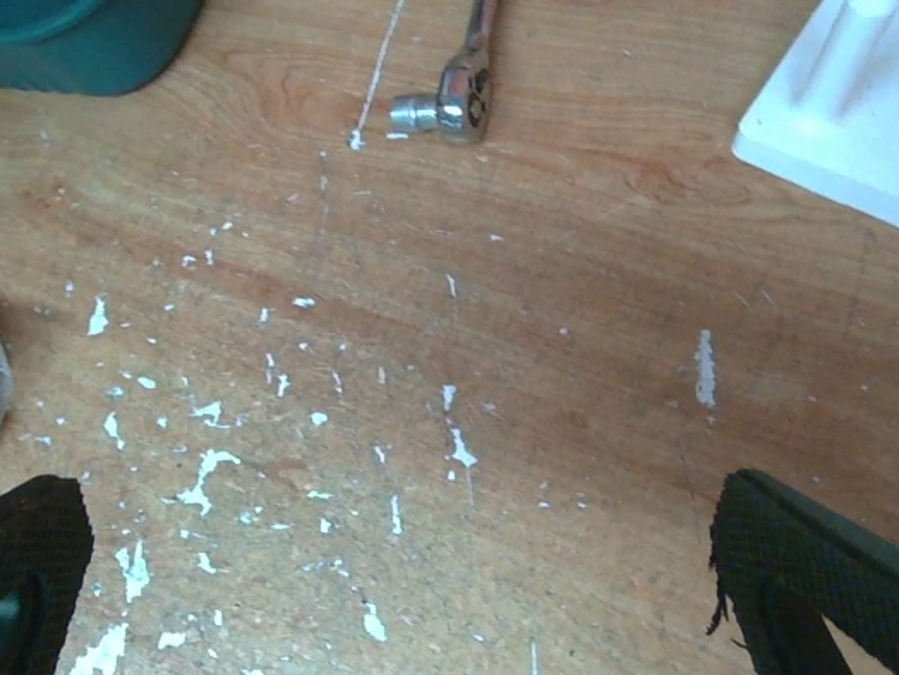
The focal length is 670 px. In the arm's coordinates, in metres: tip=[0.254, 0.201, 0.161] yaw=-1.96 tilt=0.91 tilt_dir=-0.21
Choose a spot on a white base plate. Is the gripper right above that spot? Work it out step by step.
White base plate: at (877, 158)
Spot straight below the gripper: (504, 544)
Error right in the picture ≈ 0.138 m
Error up in the picture ≈ 0.120 m
Picture right, in the arm's axes = (cos(yaw), sin(yaw)) = (cos(-1.96), sin(-1.96)) = (-0.379, -0.925)
Picture up, in the arm's axes = (-sin(yaw), cos(yaw)) = (0.925, -0.379)
Move = error right × picture right + error up × picture up = 0.138 × (-0.379, -0.925) + 0.120 × (0.925, -0.379) = (0.059, -0.173) m
Target = tip + move = (0.254, 0.201) + (0.059, -0.173) = (0.313, 0.028) m
Distance to move = √(0.059² + (-0.173)²) = 0.183 m
Lined up (within 0.02 m)? 0.183 ≥ 0.02, so no
